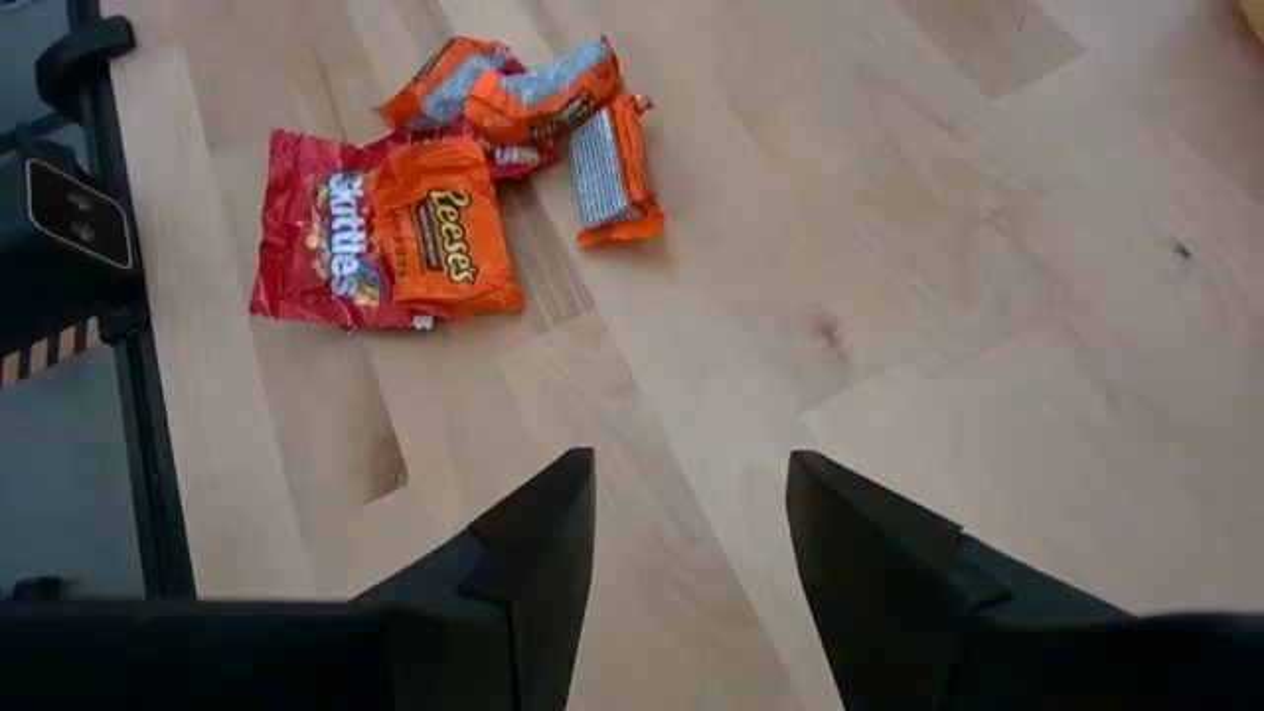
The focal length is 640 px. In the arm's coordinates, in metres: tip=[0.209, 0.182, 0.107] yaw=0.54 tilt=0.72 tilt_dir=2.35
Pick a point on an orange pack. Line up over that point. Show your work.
Orange pack: pixel (437, 210)
Where the gripper would land: (740, 526)
Gap right in the picture ≈ -0.114 m
Gap up in the picture ≈ 0.124 m
Picture right, in the arm's axes = (cos(yaw), sin(yaw)) = (cos(0.54), sin(0.54)) = (0.858, 0.514)
Picture up, in the arm's axes = (-sin(yaw), cos(yaw)) = (-0.514, 0.858)
Move = gap right × picture right + gap up × picture up = -0.114 × (0.858, 0.514) + 0.124 × (-0.514, 0.858) = (-0.162, 0.048) m
Goal = tip + move = (0.209, 0.182) + (-0.162, 0.048) = (0.047, 0.230) m
Distance to move = √((-0.162)² + 0.048²) = 0.169 m
Lined up before moving (within 0.02 m)? 0.169 ≥ 0.02, so no
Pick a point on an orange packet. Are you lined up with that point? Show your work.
Orange packet: pixel (621, 210)
Where the gripper would land: (740, 526)
Gap right in the picture ≈ -0.040 m
Gap up in the picture ≈ 0.121 m
Picture right, in the arm's axes = (cos(yaw), sin(yaw)) = (cos(0.54), sin(0.54)) = (0.858, 0.514)
Picture up, in the arm's axes = (-sin(yaw), cos(yaw)) = (-0.514, 0.858)
Move = gap right × picture right + gap up × picture up = -0.040 × (0.858, 0.514) + 0.121 × (-0.514, 0.858) = (-0.097, 0.083) m
Goal = tip + move = (0.209, 0.182) + (-0.097, 0.083) = (0.112, 0.265) m
Distance to move = √((-0.097)² + 0.083²) = 0.128 m
Lined up (within 0.02 m)? 0.128 ≥ 0.02, so no
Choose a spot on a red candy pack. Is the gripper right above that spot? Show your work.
Red candy pack: pixel (322, 279)
Where the gripper would land: (740, 526)
Gap right in the picture ≈ -0.160 m
Gap up in the picture ≈ 0.096 m
Picture right, in the arm's axes = (cos(yaw), sin(yaw)) = (cos(0.54), sin(0.54)) = (0.858, 0.514)
Picture up, in the arm's axes = (-sin(yaw), cos(yaw)) = (-0.514, 0.858)
Move = gap right × picture right + gap up × picture up = -0.160 × (0.858, 0.514) + 0.096 × (-0.514, 0.858) = (-0.187, 0.000) m
Goal = tip + move = (0.209, 0.182) + (-0.187, 0.000) = (0.022, 0.182) m
Distance to move = √((-0.187)² + 0.000²) = 0.187 m
Lined up (within 0.02 m)? 0.187 ≥ 0.02, so no
